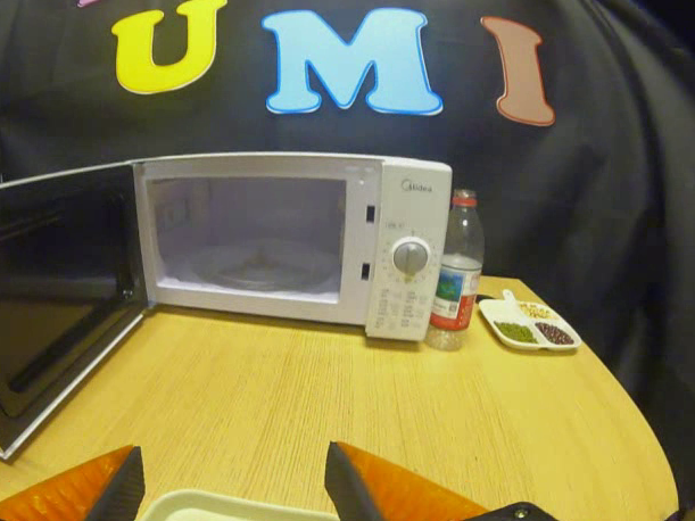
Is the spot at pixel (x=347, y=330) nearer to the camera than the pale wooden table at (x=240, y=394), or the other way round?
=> Depth-wise, of the pale wooden table at (x=240, y=394) and the spot at pixel (x=347, y=330), the nearer is the pale wooden table at (x=240, y=394).
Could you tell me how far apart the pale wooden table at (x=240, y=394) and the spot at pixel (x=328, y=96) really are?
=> Taking depth into account, the pale wooden table at (x=240, y=394) and the spot at pixel (x=328, y=96) are 0.641 metres apart.
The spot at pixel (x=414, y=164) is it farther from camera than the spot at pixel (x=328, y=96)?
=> No
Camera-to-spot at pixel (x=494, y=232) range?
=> Measured from the camera, the spot at pixel (x=494, y=232) is 0.742 metres away.
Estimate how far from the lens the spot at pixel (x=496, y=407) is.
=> By my estimate, the spot at pixel (x=496, y=407) is 0.346 metres from the camera.
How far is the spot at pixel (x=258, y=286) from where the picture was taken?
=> Seen from the camera, the spot at pixel (x=258, y=286) lies at a depth of 0.480 metres.
